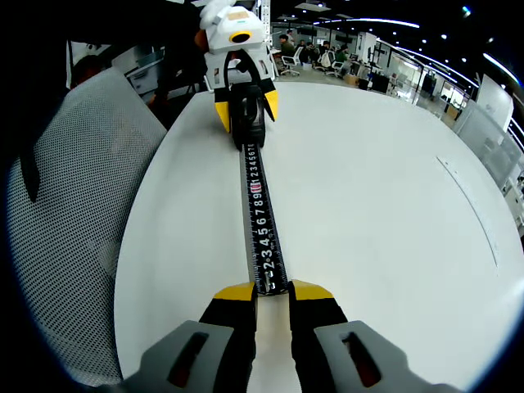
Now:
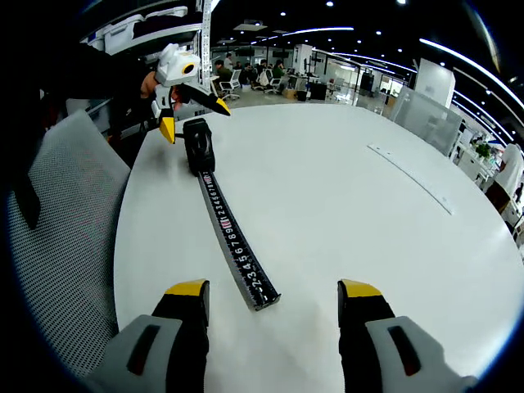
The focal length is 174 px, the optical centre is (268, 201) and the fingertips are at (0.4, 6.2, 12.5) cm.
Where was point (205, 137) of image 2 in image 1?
[256, 104]
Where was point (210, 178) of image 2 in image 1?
[255, 153]
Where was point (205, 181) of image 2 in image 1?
[248, 154]
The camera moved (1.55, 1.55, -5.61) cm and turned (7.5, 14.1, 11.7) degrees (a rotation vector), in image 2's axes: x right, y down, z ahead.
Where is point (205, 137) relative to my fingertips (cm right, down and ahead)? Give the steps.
Same point in image 1: (256, 104)
Lens distortion: too large to triangulate
Depth ≈ 26.4 cm
Right of the camera ≈ -10.4 cm
Down from the camera ≈ -10.6 cm
Offset = (right, down, depth) − fingertips = (-10.4, -10.6, 26.4) − (0.4, 6.2, 12.5) = (-10.8, -16.8, 13.9) cm
If I closed now, would that point be between the fingertips? no
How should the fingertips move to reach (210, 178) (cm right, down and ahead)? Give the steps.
Same point in image 1: (255, 153)
Lens distortion: small
Corrected for the turn = (255, 153) rotated by (-7.5, -14.1, -11.7) degrees = (204, 183)
Disparity in x = 204 − 210 = -6 px, too small to triangulate
Depth ≈ 25.8 cm
Right of the camera ≈ -8.9 cm
Down from the camera ≈ -3.5 cm
Offset = (right, down, depth) − fingertips = (-8.9, -3.5, 25.8) − (0.4, 6.2, 12.5) = (-9.3, -9.7, 13.3) cm
If I closed now, would that point be between the fingertips? no
